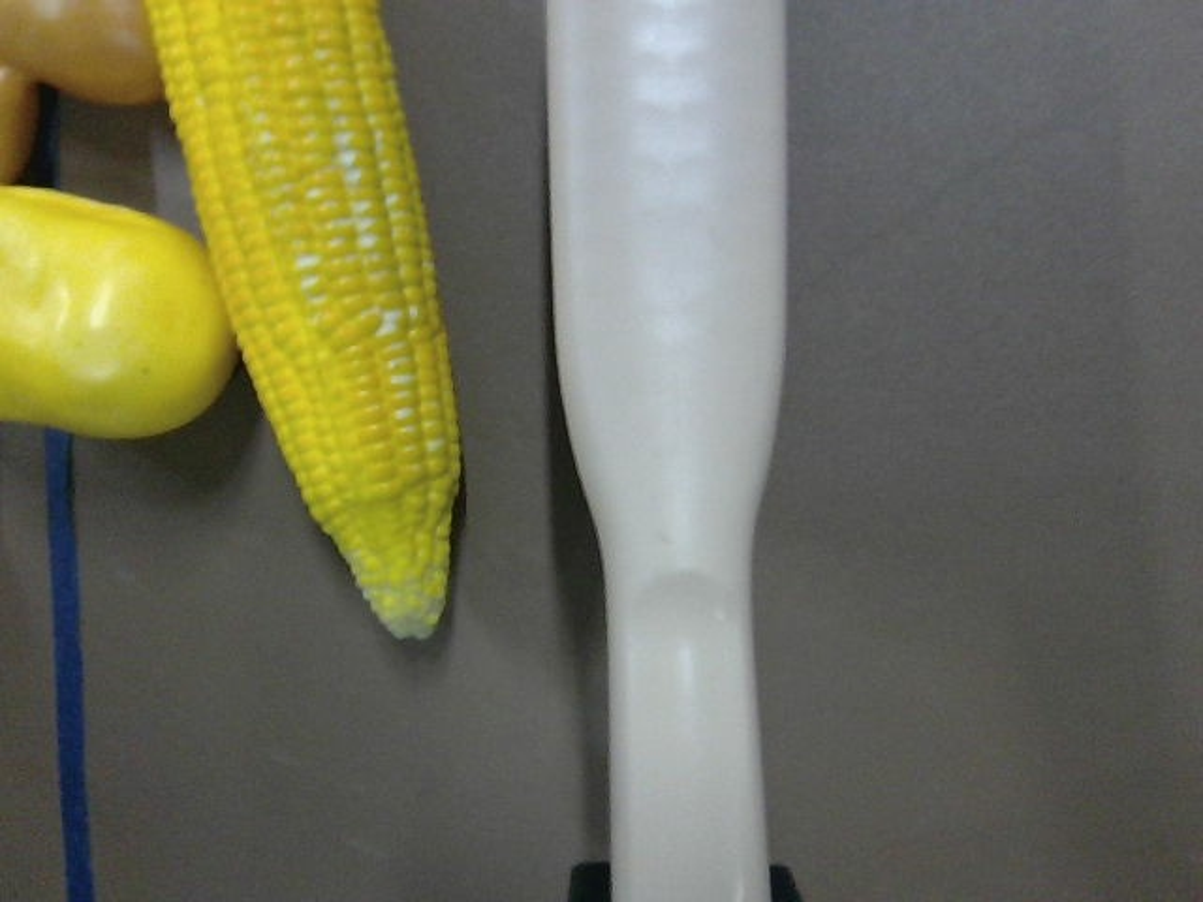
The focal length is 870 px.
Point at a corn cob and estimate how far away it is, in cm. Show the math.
Position in the image: (282, 89)
Opposite edges: (236, 329), (434, 284)
Apparent size = sqrt((434 - 236)^2 + (329 - 284)^2) = 203 px
Real size: about 4.3 cm
Depth = focal length * real size / apparent size = 870 * 4.3 / 203 = 18.4 cm
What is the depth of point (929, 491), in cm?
20.5
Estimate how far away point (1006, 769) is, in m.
0.21
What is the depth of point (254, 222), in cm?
17.8
